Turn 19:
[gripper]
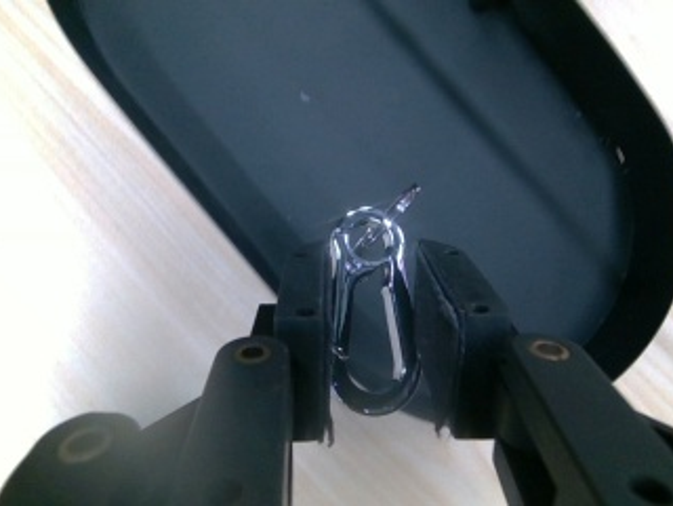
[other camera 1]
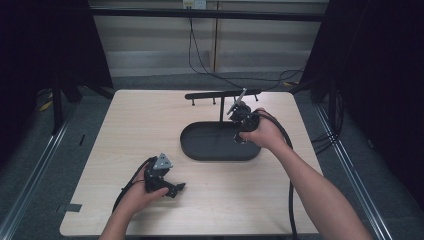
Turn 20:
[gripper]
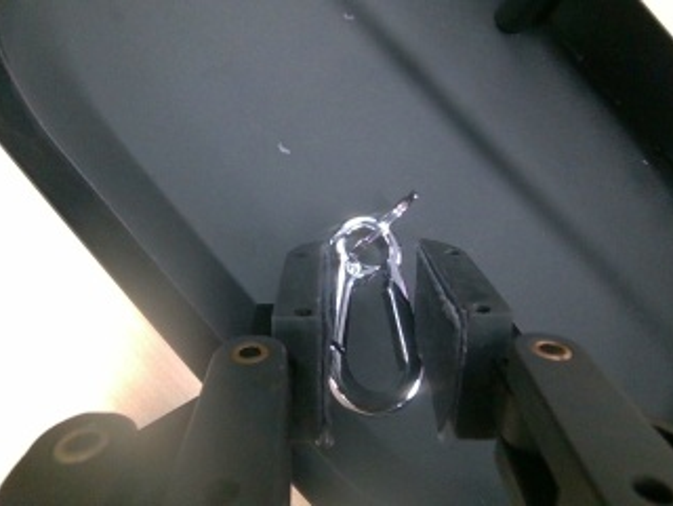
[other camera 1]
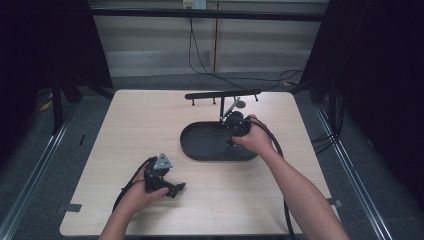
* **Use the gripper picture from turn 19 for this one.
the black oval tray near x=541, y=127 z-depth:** 20 centimetres
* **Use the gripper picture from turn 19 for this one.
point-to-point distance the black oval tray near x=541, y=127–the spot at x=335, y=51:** 9 centimetres
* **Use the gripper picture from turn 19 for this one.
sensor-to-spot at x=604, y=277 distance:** 20 centimetres
